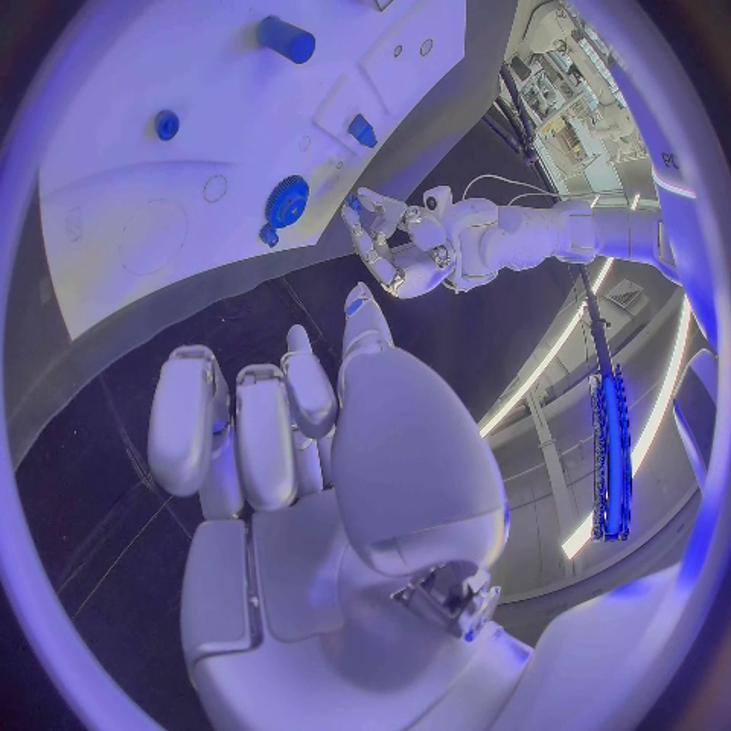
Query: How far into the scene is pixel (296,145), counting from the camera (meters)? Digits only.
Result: 0.162
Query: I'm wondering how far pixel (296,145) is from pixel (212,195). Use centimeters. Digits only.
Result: 9.5
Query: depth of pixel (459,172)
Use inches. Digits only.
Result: 20.3
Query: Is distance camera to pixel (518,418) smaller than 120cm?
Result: No
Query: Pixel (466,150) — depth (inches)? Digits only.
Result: 18.8
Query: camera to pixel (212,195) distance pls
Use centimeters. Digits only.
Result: 13.3
